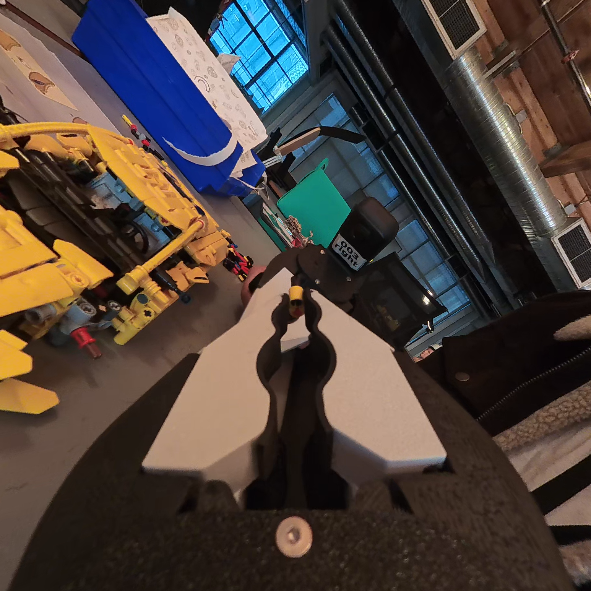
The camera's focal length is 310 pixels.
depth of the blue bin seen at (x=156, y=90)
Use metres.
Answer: 0.489 metres from the camera.
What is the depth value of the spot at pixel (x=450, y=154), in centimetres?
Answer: Close to 514.1 centimetres.
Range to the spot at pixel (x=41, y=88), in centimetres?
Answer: I'd say 30.8 centimetres.
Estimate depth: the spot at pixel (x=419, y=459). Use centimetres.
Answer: Somewhere near 6.2 centimetres.
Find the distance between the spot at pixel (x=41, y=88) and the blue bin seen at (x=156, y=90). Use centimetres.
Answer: 21.3 centimetres or so.
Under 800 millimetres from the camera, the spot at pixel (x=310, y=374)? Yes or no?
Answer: Yes
